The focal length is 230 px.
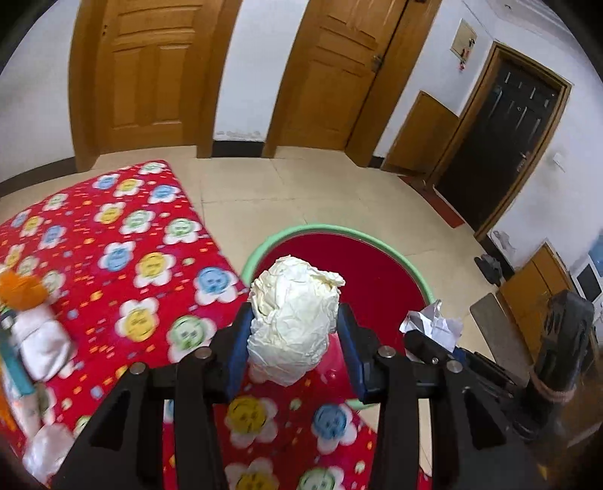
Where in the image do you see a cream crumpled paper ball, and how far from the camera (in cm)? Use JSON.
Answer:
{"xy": [294, 313], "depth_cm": 9.9}

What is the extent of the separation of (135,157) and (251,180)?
2.762 ft

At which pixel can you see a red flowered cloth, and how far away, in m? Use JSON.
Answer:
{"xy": [113, 234], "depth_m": 0.185}

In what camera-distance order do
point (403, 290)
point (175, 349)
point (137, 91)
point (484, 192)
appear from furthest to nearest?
1. point (484, 192)
2. point (137, 91)
3. point (403, 290)
4. point (175, 349)

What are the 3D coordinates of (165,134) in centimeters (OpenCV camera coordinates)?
(-91.7, -78.7, 125.9)

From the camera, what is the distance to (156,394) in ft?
0.18

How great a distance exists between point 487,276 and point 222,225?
1918 mm

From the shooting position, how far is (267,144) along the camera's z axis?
1.47 meters

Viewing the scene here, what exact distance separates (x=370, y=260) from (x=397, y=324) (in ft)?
0.35

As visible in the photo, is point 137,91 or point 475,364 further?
point 137,91

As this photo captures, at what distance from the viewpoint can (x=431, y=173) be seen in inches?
84.39

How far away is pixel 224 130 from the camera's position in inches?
49.79

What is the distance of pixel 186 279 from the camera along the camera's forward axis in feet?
0.59

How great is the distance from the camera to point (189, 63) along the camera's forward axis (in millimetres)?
954

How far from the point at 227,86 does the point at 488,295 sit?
7.267 feet

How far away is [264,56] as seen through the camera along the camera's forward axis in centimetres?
96.6

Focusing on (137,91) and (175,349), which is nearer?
(175,349)

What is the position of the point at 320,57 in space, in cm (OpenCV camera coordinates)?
(15.3, -137.9, 123.6)

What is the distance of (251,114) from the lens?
1.25m
